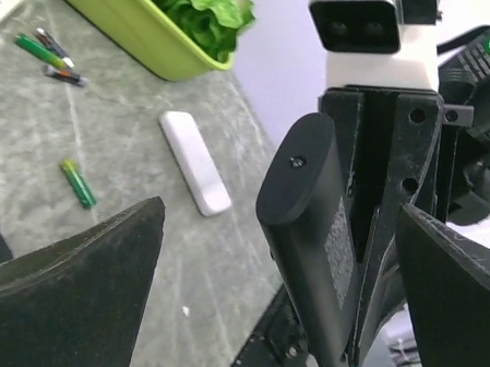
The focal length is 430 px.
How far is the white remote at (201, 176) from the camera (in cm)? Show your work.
True size ≈ 13.3 cm
Edges: (172, 112), (219, 213)
Apparent size = √((219 − 172)² + (213 − 112)²) = 111 px
Depth = focal length × true size ÷ apparent size = 430 × 13.3 ÷ 111 = 51.5 cm
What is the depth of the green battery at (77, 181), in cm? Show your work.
True size ≈ 4.4 cm
Edges: (65, 161), (92, 207)
Apparent size = √((92 − 65)² + (207 − 161)²) = 53 px
Depth = focal length × true size ÷ apparent size = 430 × 4.4 ÷ 53 = 35.7 cm
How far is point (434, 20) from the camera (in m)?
0.206
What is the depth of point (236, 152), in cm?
65.1
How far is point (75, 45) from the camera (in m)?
0.439
